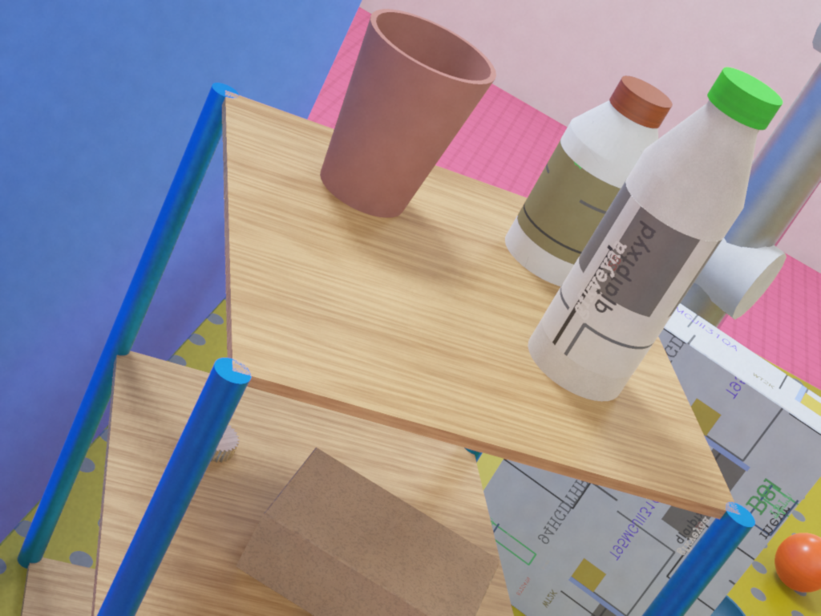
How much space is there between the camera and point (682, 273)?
61.3 cm

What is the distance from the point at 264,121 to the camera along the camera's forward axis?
2.416 ft

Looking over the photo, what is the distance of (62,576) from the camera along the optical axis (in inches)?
36.30

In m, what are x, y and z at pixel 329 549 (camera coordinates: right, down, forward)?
(-0.042, 0.126, 0.705)

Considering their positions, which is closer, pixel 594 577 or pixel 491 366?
pixel 491 366

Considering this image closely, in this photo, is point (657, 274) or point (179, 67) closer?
point (657, 274)

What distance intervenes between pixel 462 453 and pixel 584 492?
7.24 inches

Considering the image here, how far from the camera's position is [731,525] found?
618 mm

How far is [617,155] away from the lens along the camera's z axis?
0.695m

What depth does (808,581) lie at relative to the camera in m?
1.290

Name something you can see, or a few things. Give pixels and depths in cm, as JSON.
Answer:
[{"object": "cup", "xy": [401, 111], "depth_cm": 66.4}, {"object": "box", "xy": [361, 550], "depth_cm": 71.6}]

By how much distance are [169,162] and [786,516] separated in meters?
0.596

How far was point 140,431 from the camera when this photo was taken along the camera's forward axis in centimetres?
78.2

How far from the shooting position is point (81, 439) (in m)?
0.864

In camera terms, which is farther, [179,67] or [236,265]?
[179,67]

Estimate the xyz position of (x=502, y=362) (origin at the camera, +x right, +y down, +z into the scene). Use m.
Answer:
(0.043, 0.026, 0.639)

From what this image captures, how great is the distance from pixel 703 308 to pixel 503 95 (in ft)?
9.958

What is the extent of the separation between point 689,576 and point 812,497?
2.990 ft
